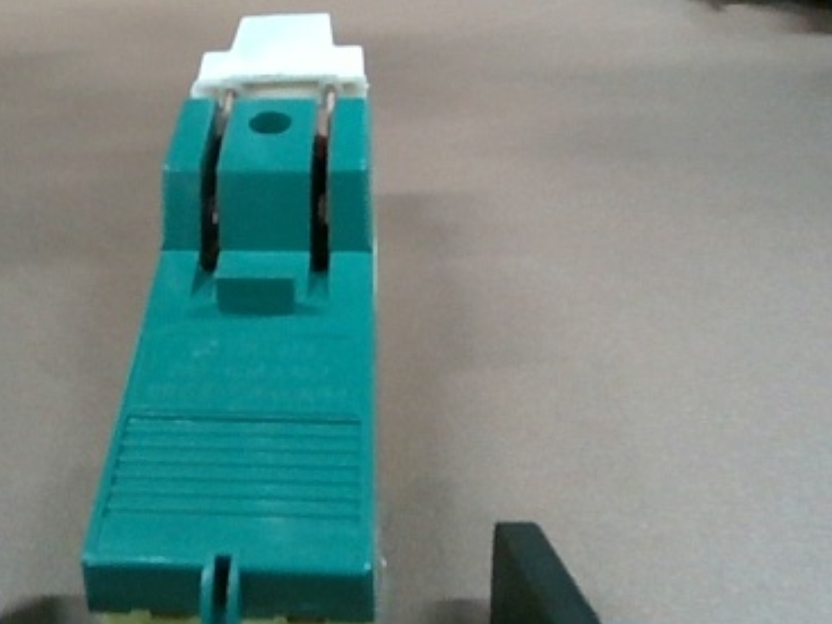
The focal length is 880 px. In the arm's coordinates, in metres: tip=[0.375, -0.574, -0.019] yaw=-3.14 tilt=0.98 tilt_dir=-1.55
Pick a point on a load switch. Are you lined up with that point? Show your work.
Load switch: at (247, 414)
Spot straight below the gripper: (243, 573)
Error right in the image ≈ 0.003 m
Error up in the image ≈ 0.004 m
Image right, in the arm's axes = (cos(yaw), sin(yaw)) = (cos(-3.14), sin(-3.14)) = (-1.000, -0.002)
Image up, in the arm's axes = (-sin(yaw), cos(yaw)) = (0.002, -1.000)
Move = error right × image right + error up × image up = 0.003 × (-1.000, -0.002) + 0.004 × (0.002, -1.000) = (-0.003, -0.004) m
Target = tip + move = (0.375, -0.574) + (-0.003, -0.004) = (0.372, -0.578) m
Length of the move = √((-0.003)² + (-0.004)²) = 0.005 m
Lined up (within 0.02 m)? 0.005 < 0.02, so yes
